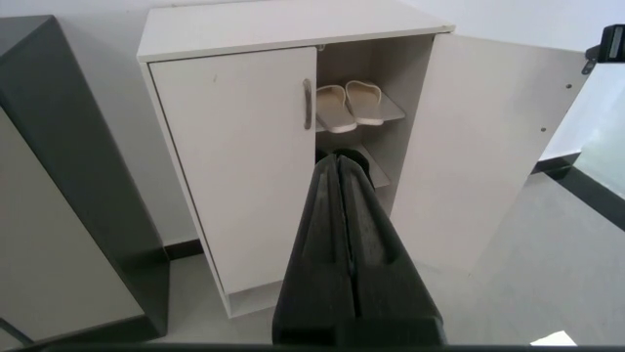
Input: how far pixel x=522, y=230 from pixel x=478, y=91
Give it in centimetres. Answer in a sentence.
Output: I'd say 87.6 centimetres.
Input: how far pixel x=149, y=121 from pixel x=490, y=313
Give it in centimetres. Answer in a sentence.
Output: I'd say 113.4 centimetres.
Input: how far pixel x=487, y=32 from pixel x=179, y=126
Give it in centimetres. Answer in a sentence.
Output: I'd say 91.6 centimetres.
